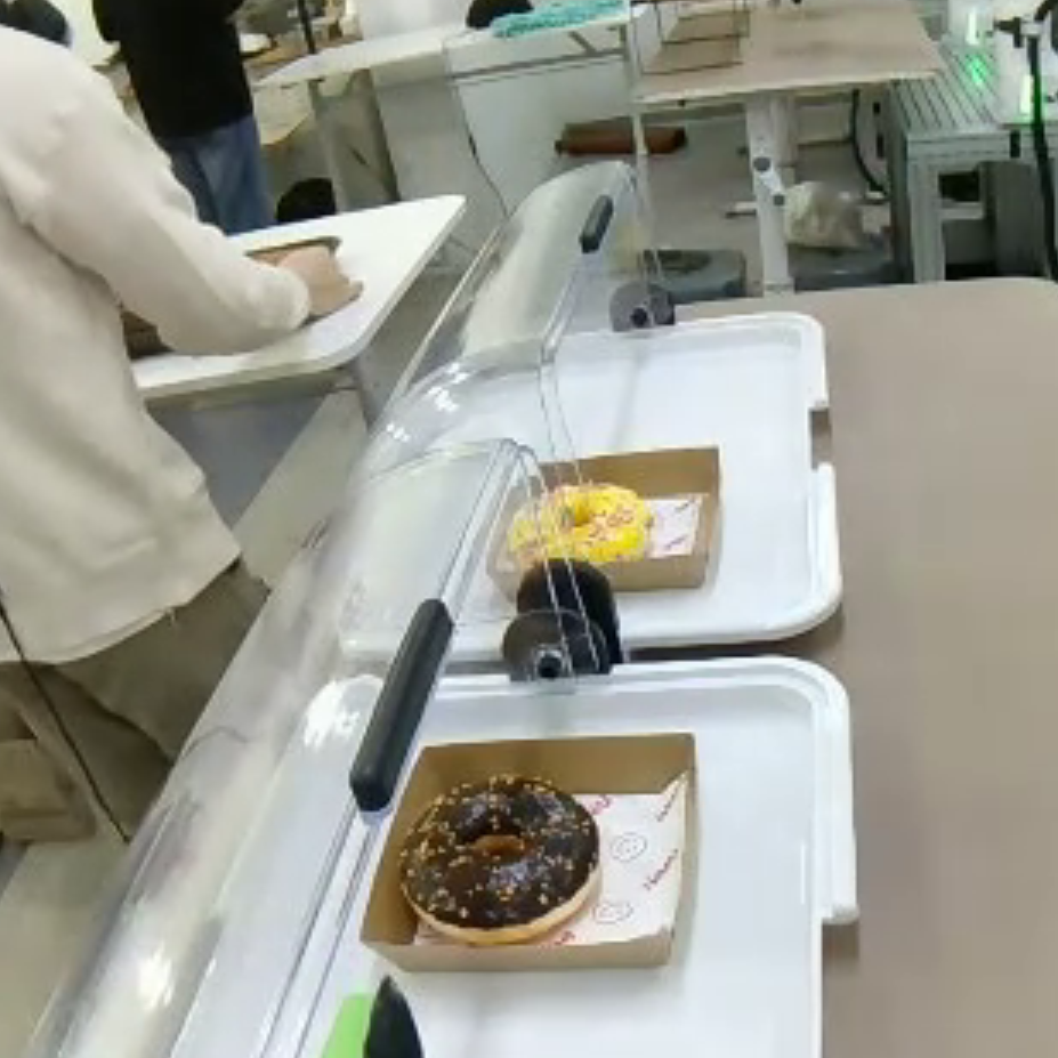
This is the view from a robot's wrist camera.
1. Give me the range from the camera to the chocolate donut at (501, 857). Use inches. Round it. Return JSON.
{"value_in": 22}
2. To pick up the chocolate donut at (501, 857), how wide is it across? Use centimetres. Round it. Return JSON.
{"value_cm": 9}
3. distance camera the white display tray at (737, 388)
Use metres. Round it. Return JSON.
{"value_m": 0.95}
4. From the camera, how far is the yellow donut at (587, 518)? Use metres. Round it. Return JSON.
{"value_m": 0.78}
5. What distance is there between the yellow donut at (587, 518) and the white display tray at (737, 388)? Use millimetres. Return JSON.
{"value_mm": 231}
